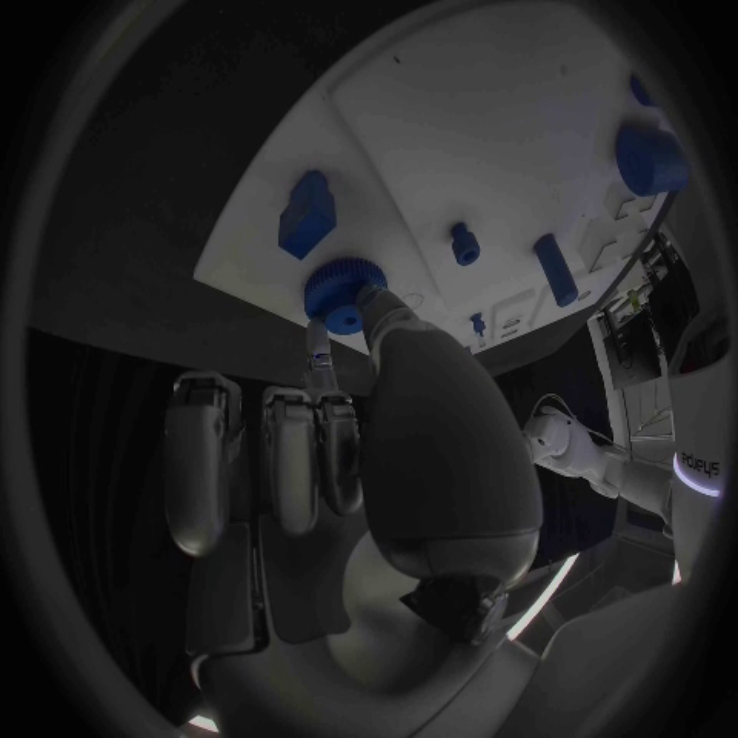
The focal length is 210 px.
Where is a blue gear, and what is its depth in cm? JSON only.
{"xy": [331, 291], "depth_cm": 12.8}
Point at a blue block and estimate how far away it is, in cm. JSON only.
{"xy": [308, 216], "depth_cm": 6.3}
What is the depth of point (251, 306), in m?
0.147
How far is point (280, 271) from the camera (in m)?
0.117
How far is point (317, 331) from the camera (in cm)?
14.2
